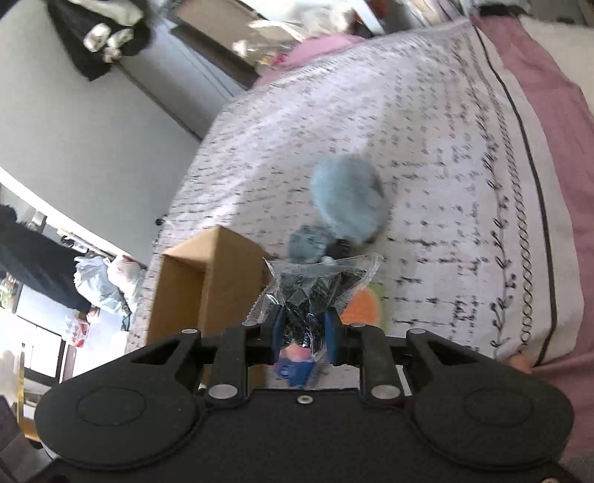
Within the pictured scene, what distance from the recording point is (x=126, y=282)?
1312 millimetres

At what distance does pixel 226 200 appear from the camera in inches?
20.23

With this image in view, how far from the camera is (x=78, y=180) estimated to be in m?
1.05

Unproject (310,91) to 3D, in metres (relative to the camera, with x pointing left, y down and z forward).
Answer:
(-0.013, -0.336, 0.543)

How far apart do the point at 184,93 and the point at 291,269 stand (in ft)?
5.51

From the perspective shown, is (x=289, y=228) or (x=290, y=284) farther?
(x=289, y=228)

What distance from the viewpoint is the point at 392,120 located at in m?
0.36

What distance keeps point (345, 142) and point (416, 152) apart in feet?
0.38

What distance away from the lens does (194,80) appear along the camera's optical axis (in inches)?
49.83

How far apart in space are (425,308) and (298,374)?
0.458 feet

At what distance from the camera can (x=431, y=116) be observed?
332 mm

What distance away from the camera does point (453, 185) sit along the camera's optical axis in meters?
0.28

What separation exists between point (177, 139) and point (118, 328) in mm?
1298

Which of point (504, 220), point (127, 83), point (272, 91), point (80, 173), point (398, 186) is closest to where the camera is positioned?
point (504, 220)

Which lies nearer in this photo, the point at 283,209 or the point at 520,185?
the point at 520,185

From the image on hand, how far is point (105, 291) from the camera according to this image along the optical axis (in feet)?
4.32

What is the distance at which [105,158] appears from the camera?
46.59 inches

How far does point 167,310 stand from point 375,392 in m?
0.39

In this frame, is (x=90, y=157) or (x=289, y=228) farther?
(x=90, y=157)

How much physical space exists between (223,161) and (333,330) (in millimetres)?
595

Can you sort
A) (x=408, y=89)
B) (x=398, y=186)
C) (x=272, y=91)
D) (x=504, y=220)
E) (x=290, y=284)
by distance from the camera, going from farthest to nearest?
(x=272, y=91)
(x=408, y=89)
(x=398, y=186)
(x=504, y=220)
(x=290, y=284)

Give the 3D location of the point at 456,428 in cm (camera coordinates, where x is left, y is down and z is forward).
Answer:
(-3.0, 3.6, 3.9)

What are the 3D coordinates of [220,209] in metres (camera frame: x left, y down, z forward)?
(0.162, -0.067, 0.511)
